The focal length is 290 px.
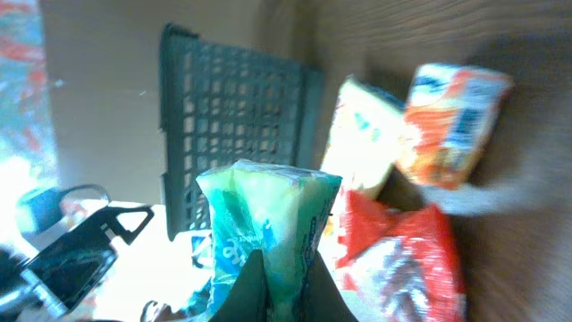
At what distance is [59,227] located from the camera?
35.2 cm

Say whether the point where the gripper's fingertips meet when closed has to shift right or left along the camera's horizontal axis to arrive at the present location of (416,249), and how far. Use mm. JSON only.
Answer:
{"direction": "right", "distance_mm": 85}

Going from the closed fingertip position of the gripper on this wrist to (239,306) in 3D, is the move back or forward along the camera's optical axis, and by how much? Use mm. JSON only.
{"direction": "back", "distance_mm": 35}

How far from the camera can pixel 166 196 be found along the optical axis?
503 mm

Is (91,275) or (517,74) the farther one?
(91,275)

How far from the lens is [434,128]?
175 millimetres

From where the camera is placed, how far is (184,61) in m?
0.47

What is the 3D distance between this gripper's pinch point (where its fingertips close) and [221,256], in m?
0.02

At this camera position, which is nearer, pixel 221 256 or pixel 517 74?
pixel 221 256

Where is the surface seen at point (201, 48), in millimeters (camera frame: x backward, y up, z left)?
(-475, 183, 135)

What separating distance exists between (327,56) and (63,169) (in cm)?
100.7

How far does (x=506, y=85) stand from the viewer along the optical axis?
158mm

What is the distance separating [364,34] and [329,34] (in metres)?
0.17

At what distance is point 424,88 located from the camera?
0.18m

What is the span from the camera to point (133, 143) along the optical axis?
100.3 centimetres

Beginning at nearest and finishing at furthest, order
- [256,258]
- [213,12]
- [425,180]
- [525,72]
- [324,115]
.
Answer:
[256,258], [525,72], [425,180], [324,115], [213,12]

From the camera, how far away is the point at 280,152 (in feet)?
1.91

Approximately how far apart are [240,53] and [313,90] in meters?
0.15

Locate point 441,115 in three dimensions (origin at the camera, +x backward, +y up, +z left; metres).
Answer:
(-0.170, 0.026, -0.093)

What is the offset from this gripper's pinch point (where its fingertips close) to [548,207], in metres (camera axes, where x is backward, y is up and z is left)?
(-0.042, 0.012, -0.127)

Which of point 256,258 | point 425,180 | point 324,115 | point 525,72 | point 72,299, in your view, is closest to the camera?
point 256,258

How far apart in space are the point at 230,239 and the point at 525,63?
17.5cm

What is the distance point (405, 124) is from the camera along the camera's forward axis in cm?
19.8

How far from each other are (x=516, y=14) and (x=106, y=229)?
481 mm

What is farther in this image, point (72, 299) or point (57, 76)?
point (57, 76)

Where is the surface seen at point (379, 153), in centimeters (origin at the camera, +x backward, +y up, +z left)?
(-25.9, 0.6, -8.6)

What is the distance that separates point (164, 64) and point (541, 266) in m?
0.48
